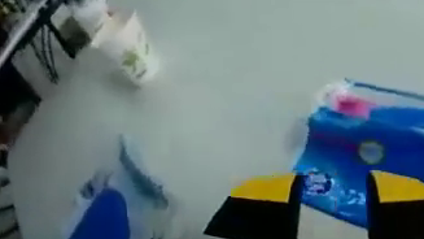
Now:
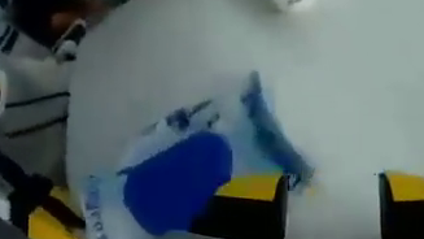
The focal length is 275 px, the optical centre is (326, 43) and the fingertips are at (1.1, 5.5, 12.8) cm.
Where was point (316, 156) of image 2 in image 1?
[174, 186]
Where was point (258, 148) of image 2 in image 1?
[136, 189]
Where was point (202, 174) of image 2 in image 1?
[112, 223]
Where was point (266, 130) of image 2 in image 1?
[137, 175]
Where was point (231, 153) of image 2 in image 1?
[124, 199]
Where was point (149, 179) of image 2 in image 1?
out of view
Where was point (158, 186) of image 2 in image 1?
out of view
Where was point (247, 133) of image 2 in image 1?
[127, 181]
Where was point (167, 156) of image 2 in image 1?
[88, 218]
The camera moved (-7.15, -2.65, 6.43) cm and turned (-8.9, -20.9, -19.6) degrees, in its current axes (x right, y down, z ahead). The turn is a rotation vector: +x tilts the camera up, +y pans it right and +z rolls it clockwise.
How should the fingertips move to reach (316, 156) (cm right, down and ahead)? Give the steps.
Match in image 1: (174, 186)
Lens distortion: too large to triangulate
Depth by eye ≈ 17.3 cm
Right of the camera ≈ -0.7 cm
Down from the camera ≈ 7.6 cm
From the fingertips = (right, down, depth) − fingertips = (-0.7, 7.6, 17.3) − (1.1, 5.5, 12.8) = (-1.8, 2.1, 4.5) cm
Would closing now pinch that exact spot? no
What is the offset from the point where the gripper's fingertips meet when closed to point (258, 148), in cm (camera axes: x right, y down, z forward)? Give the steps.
Match in image 1: (136, 189)
Lens distortion: too large to triangulate
Depth by eye ≈ 17.0 cm
Right of the camera ≈ -4.5 cm
Down from the camera ≈ 7.0 cm
From the fingertips = (right, down, depth) − fingertips = (-4.5, 7.0, 17.0) − (1.1, 5.5, 12.8) = (-5.6, 1.5, 4.2) cm
Would closing now pinch that exact spot? no
